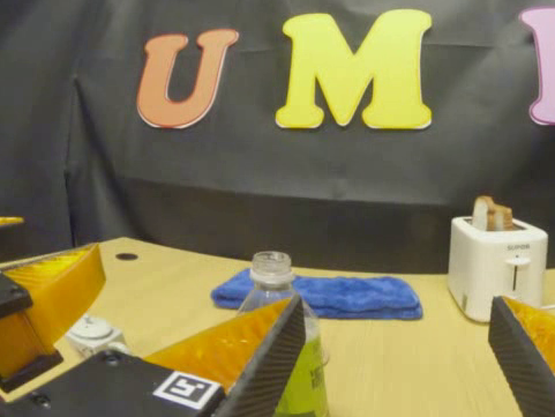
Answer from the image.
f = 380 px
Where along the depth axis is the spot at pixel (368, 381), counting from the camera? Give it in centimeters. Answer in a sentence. The spot at pixel (368, 381) lies at roughly 38.3 cm from the camera.
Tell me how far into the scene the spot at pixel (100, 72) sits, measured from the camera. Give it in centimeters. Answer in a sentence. From the viewpoint of this photo, the spot at pixel (100, 72) is 111.2 cm away.
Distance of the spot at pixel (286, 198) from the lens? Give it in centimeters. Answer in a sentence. From the viewpoint of this photo, the spot at pixel (286, 198) is 82.4 cm away.
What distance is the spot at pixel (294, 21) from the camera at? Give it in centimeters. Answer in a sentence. The camera sees the spot at pixel (294, 21) at a depth of 81.1 cm.
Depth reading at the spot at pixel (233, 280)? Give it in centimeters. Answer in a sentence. The depth of the spot at pixel (233, 280) is 68.1 cm.
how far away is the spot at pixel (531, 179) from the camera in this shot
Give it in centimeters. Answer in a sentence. From the lens, the spot at pixel (531, 179) is about 59.9 cm away.
